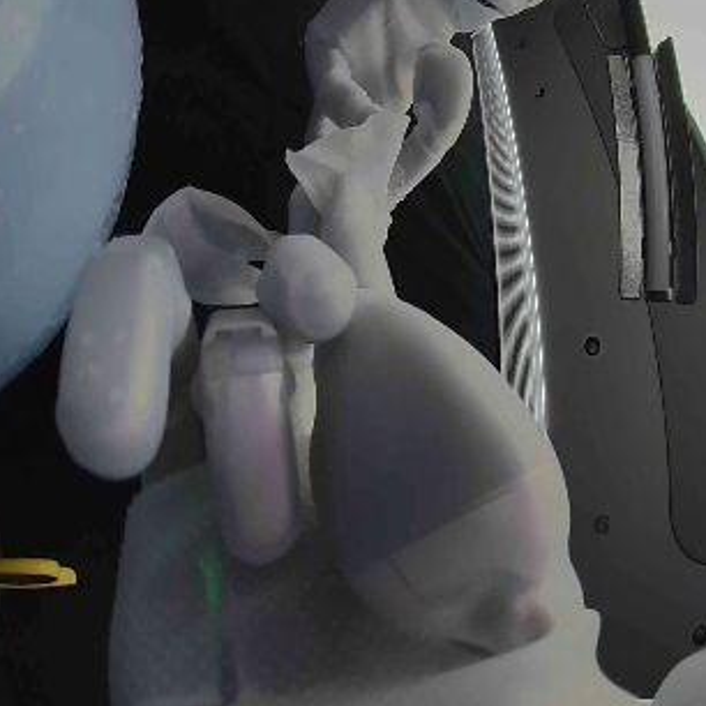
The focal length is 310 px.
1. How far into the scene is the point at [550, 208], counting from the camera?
1372 mm.
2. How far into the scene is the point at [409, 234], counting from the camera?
1102 mm.
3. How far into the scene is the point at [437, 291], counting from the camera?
1186 mm.
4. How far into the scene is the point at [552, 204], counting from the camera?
1367 mm.
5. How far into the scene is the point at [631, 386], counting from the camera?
972 mm.
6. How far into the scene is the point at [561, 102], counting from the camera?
1347 mm.
